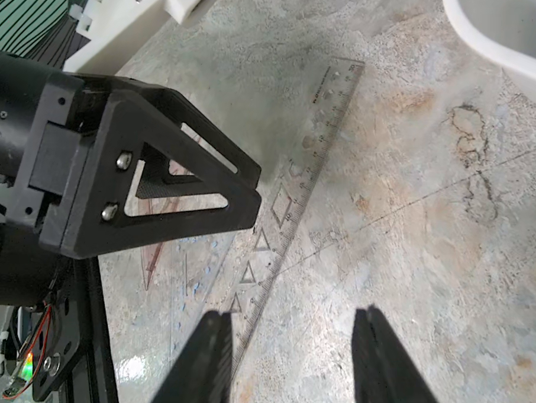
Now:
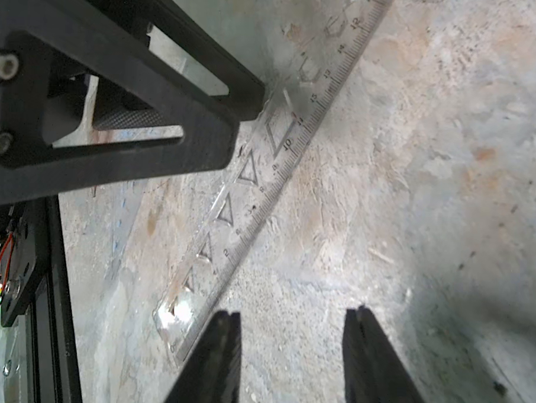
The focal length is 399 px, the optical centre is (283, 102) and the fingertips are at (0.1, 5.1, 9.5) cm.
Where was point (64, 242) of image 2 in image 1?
[108, 326]
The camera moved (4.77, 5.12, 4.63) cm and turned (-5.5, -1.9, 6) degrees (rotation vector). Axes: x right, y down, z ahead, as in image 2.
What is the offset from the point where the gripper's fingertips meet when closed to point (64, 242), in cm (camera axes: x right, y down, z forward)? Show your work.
Match in image 1: (108, 326)
Lens distortion: small
With the camera's turn undone = (108, 326) rotated by (5.5, 1.9, -6) degrees = (152, 291)
Parallax in x = 152 − 64 = 88 px
Pixels from centre = 152 − 283 = -131 px
Depth = (focal length × move right − pixels from centre × move ahead) ÷ parallax = (399 × 4.77 − (-131) × 4.63) ÷ 88 = (1903.23 − (-606.53)) ÷ 88 = 2509.76 ÷ 88 = 28.5 cm
Right of the camera ≈ -15.8 cm
Down from the camera ≈ 9.3 cm
Offset = (right, down, depth) − fingertips = (-15.8, 9.3, 28.5) − (0.1, 5.1, 9.5) = (-15.9, 4.2, 19.0) cm
If I closed now, would that point be between the fingertips? no
